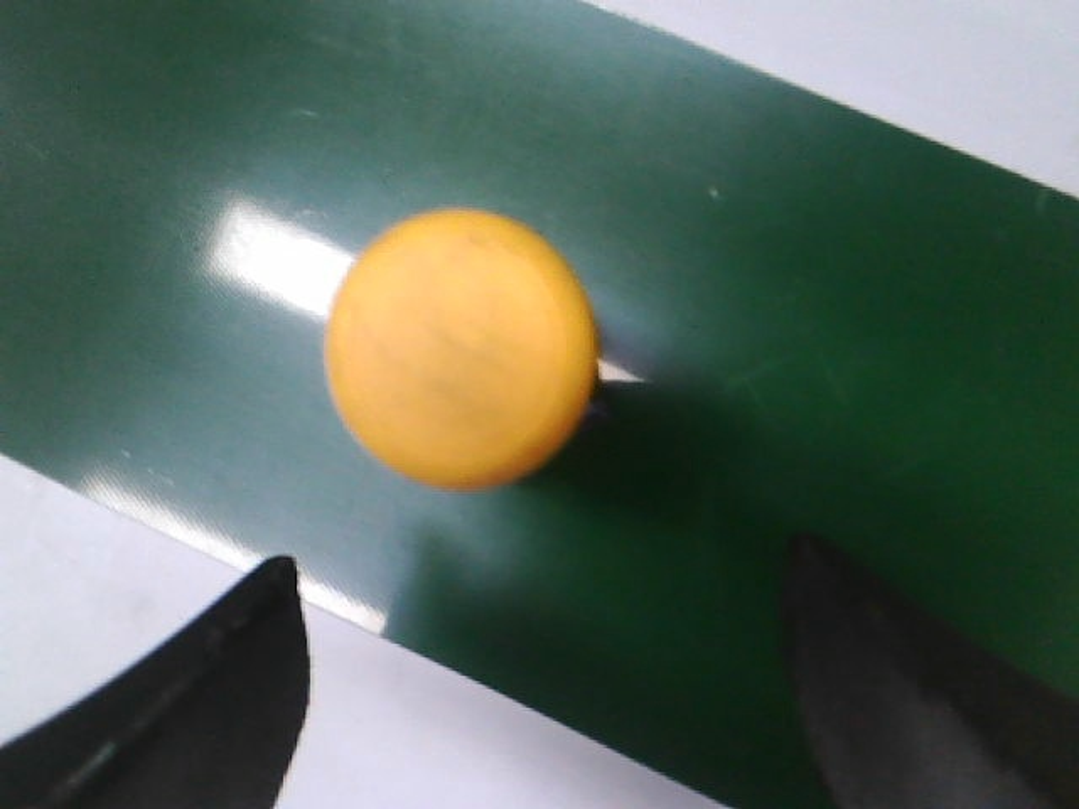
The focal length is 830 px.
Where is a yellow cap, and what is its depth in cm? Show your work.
Pixel: (462, 349)
Edge pixels: (401, 470), (523, 226)
Apparent span = √((523 - 401)² + (470 - 226)²) = 273 px
Physical span ≈ 3.3 cm
Distance from the camera = focal length × physical span / apparent span = 830 × 3.3 / 273 = 10.0 cm
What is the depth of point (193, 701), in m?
0.080
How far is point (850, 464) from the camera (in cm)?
18.0
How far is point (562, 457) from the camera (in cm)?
18.4
